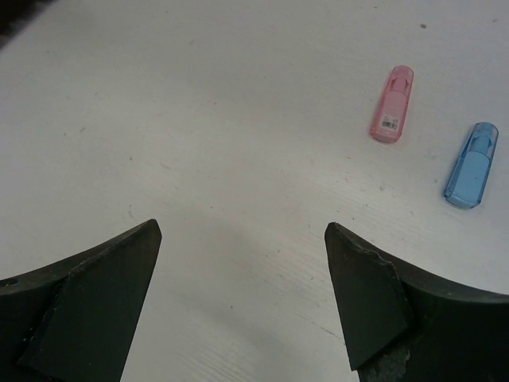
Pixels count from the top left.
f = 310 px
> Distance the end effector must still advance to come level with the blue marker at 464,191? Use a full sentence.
Along where the gripper points, the separation between its tips and the blue marker at 464,191 is 3.2 inches.
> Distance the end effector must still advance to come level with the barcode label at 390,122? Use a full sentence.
Along where the gripper points, the separation between its tips and the barcode label at 390,122 is 5.8 inches.
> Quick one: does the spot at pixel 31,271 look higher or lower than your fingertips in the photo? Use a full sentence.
The spot at pixel 31,271 is lower in the photo.
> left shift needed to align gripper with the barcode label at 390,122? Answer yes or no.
No
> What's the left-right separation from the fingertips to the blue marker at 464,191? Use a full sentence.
The sideways correction needed to align the end effector with the blue marker at 464,191 is 7.0 inches to the right.
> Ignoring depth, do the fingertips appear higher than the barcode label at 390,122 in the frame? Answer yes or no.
No.
